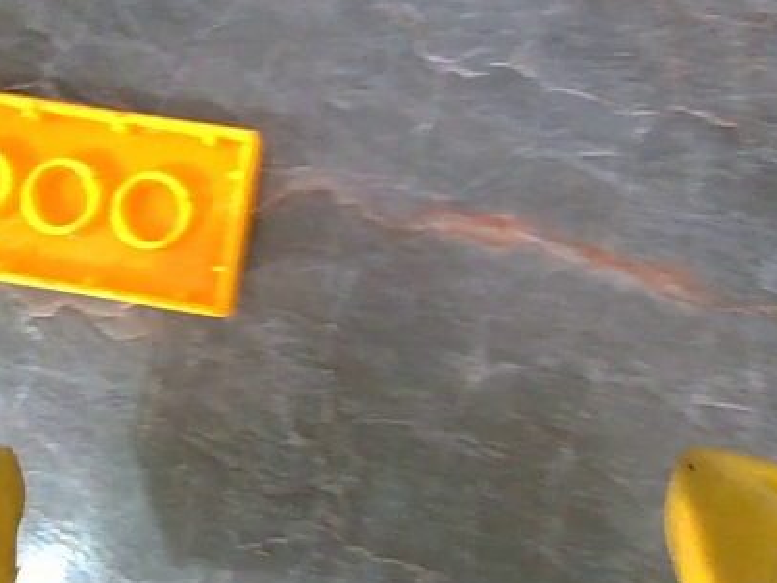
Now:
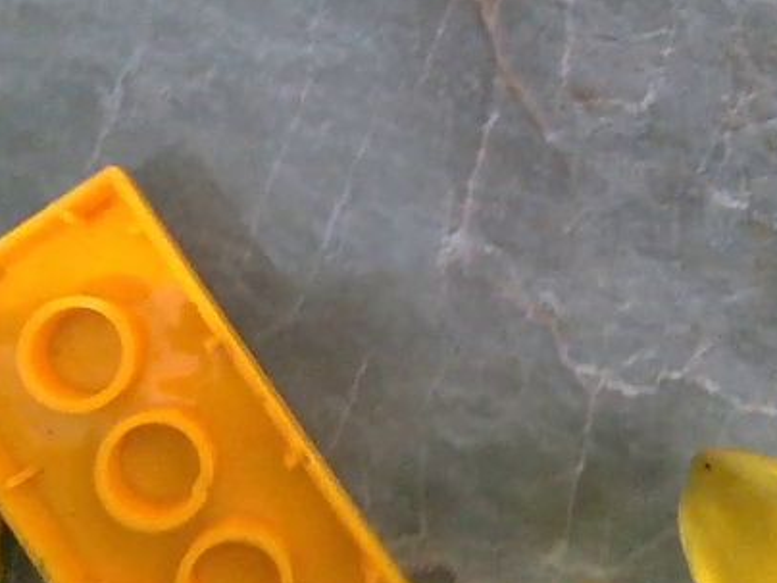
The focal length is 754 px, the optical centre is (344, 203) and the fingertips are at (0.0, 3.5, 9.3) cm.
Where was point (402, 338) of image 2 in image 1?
[303, 34]
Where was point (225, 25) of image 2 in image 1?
out of view
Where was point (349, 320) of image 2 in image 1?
[267, 20]
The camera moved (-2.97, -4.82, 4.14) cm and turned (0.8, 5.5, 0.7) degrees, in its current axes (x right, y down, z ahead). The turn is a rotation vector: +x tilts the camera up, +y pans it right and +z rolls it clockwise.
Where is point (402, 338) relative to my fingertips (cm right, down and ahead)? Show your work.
Same point in image 1: (303, 34)
Lens distortion: small
Without the rotation = (303, 34) rotated by (-0.8, -5.5, -0.7) degrees = (228, 44)
Disparity in y = 44 − 338 = -294 px
Pixels from centre = 44 − 203 = -159 px
Depth = (focal length × move down − pixels from centre × move ahead) / disparity = (754 × (-4.82) − (-159) × 4.14) / (-294) = (-3634.28 − (-658.26)) / (-294) = -2976.02 / (-294) = 10.1 cm
Right of the camera = (x − centre x) × depth / focal length = (402 − 344) × 10.1 / 754 = 0.8 cm
Down from the camera = (y − centre y) × depth / focal length = (338 − 203) × 10.1 / 754 = 1.8 cm
Offset = (right, down, depth) − fingertips = (0.8, 1.8, 10.1) − (0.0, 3.5, 9.3) = (0.8, -1.7, 0.8) cm
Between the fingers? maybe
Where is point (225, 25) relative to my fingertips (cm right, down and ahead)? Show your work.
Same point in image 1: out of view, so can't triangulate
Depth ≈ 10.5 cm
Right of the camera = (x − centre x) × depth / focal length = (225 − 344) × 10.5 / 754 = -1.7 cm
Down from the camera = (y − centre y) × depth / focal length = (25 − 203) × 10.5 / 754 = -2.5 cm
Offset = (right, down, depth) − fingertips = (-1.7, -2.5, 10.5) − (0.0, 3.5, 9.3) = (-1.7, -6.0, 1.2) cm
Between the fingers? no
